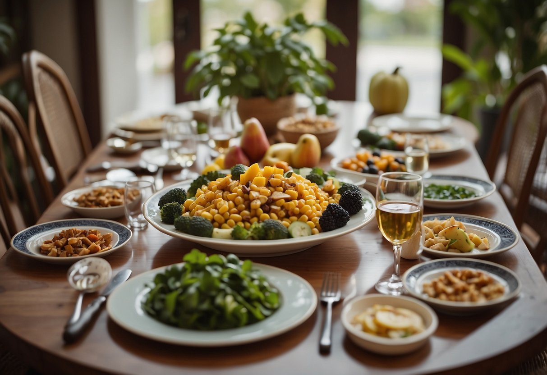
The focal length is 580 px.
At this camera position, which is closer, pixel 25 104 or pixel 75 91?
pixel 25 104

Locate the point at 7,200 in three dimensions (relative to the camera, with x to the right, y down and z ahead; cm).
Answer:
(-89, 4, 193)

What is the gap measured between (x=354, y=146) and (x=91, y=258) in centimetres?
128

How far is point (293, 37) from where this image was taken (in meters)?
3.37

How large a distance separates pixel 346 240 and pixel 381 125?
1287 mm

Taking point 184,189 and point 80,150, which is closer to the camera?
point 184,189

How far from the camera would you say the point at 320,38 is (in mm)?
4719

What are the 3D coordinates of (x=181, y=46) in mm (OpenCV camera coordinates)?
(-751, -1150, 4723)

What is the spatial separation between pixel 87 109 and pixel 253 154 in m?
2.90

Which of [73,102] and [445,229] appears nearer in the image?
[445,229]

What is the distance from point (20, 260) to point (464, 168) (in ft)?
4.84

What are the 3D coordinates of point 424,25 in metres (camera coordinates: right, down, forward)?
(1.22, -1.31, 4.68)

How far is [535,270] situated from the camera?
123 cm

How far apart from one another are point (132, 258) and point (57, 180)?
3.82 ft

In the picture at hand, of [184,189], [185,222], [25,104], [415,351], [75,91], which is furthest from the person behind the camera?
[75,91]

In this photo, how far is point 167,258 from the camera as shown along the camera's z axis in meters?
1.32

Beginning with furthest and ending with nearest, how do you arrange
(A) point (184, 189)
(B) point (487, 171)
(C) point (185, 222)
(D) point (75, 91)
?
(D) point (75, 91), (B) point (487, 171), (A) point (184, 189), (C) point (185, 222)

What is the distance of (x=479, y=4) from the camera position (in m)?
4.04

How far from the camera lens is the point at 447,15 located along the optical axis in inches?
177

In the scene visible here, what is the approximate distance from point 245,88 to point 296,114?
1.47 feet

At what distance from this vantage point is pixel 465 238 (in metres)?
1.31

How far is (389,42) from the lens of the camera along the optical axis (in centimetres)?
479

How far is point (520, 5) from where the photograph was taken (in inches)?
154
